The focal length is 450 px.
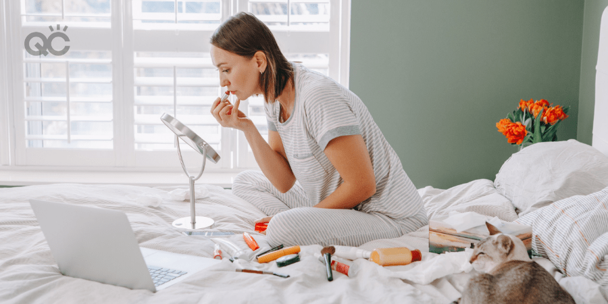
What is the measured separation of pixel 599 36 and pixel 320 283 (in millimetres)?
1761

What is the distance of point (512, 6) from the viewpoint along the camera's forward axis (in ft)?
7.13

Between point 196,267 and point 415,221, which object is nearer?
point 196,267

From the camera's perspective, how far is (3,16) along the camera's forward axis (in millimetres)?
2367

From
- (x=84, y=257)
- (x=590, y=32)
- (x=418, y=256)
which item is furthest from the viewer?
(x=590, y=32)

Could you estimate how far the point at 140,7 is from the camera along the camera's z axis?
2385mm

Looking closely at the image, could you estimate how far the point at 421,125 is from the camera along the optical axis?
89.9 inches

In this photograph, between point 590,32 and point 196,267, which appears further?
point 590,32

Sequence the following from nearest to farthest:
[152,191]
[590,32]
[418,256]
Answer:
1. [418,256]
2. [152,191]
3. [590,32]

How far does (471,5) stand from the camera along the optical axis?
86.1 inches

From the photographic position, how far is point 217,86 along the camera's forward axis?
7.66 ft

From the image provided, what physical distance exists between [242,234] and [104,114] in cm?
158

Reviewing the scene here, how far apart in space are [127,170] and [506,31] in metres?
2.09

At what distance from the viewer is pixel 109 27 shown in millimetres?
2369

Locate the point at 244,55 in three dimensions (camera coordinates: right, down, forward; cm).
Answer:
(-17, -28, 128)

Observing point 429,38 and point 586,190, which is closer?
point 586,190

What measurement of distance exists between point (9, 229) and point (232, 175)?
4.52 feet

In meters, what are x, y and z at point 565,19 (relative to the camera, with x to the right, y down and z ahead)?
(1.25, -0.63, 2.15)

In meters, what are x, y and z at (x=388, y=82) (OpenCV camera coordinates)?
(0.42, -0.35, 2.27)

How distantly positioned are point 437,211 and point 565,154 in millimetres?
424

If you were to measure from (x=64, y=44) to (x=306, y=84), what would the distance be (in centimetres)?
171

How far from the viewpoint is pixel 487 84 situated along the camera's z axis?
2230 millimetres

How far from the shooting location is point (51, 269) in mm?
861
